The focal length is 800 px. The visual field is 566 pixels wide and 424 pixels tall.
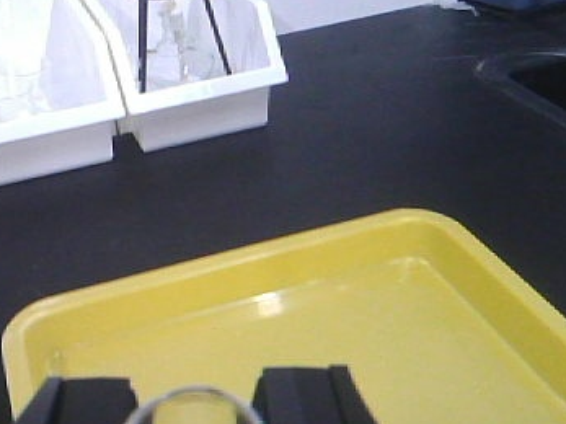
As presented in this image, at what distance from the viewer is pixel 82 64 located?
2.469ft

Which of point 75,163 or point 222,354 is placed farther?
point 75,163

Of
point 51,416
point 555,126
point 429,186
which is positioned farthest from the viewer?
point 555,126

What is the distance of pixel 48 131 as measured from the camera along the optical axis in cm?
68.2

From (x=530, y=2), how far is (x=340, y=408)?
96.3 cm

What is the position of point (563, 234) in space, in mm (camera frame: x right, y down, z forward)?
(211, 17, 641)

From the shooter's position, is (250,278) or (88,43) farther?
(88,43)

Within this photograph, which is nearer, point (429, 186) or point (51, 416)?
point (51, 416)

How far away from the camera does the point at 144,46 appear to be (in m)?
0.76

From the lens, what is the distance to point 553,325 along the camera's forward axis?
0.51 metres

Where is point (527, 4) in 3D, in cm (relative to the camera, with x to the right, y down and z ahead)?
(28.2, -24.2, 98.7)

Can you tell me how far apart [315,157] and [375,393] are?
0.976 ft

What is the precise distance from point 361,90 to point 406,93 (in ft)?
0.15

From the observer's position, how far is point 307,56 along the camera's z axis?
93.7 cm

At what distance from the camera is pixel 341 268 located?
0.60 meters

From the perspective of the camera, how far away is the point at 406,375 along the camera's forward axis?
512mm

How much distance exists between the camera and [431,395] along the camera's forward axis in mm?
499

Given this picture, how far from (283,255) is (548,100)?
1.327 feet

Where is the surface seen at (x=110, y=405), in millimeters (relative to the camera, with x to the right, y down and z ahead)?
(-23, 25, 103)

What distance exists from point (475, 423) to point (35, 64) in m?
0.61

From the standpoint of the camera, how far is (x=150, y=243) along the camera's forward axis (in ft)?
2.08

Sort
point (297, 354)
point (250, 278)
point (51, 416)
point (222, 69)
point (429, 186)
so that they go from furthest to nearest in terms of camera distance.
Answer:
point (222, 69), point (429, 186), point (250, 278), point (297, 354), point (51, 416)

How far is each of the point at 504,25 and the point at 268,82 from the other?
37.4cm
